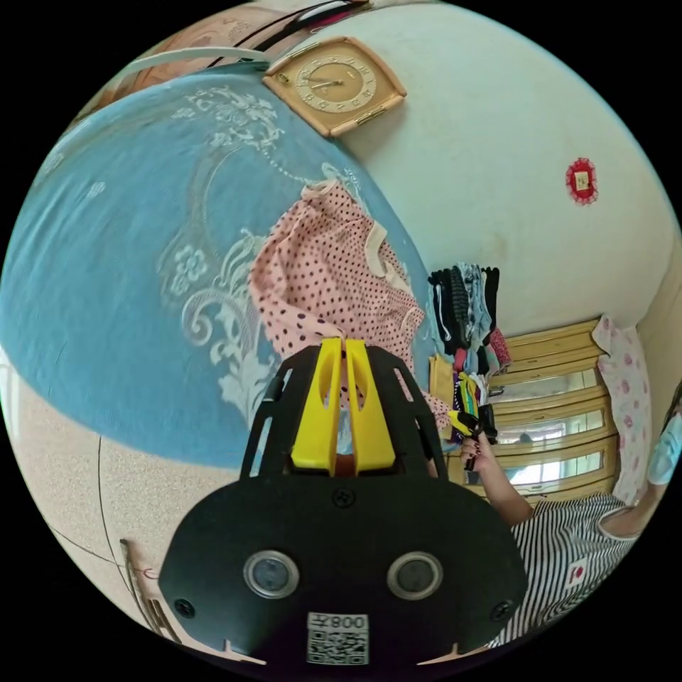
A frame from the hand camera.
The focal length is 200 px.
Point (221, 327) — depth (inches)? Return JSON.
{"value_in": 8.7}
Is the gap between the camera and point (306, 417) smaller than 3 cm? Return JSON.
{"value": false}
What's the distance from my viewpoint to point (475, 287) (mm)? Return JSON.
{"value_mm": 952}
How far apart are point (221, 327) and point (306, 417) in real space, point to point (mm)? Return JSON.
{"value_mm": 208}
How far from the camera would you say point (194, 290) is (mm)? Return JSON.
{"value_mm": 197}
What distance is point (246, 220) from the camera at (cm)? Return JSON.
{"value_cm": 26.3}
